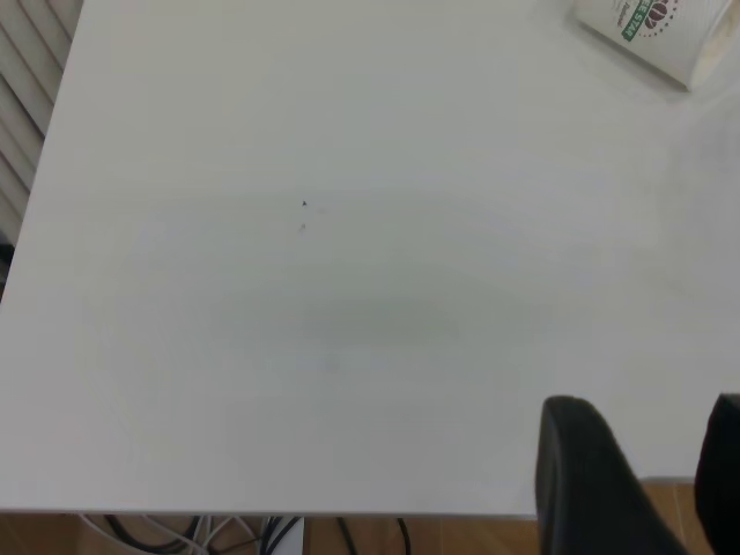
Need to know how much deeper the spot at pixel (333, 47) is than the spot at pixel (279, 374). 13.3 centimetres
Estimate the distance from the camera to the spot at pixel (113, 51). 64.9 centimetres
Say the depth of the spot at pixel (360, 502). 47.0 centimetres
